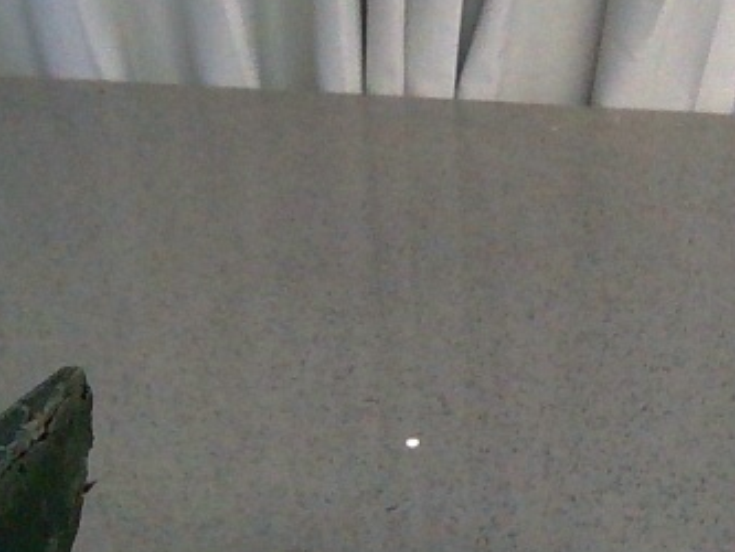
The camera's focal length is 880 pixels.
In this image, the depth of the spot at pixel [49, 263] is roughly 54 cm.
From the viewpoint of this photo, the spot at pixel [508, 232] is 54 cm away.
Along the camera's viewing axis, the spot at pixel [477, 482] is 39 cm out.
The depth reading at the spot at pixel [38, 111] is 71 cm.
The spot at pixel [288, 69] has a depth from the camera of 71 cm.
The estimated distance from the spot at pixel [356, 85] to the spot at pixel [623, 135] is 21 cm.
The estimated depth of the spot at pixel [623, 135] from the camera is 63 cm.
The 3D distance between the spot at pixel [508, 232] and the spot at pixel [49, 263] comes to 28 cm.
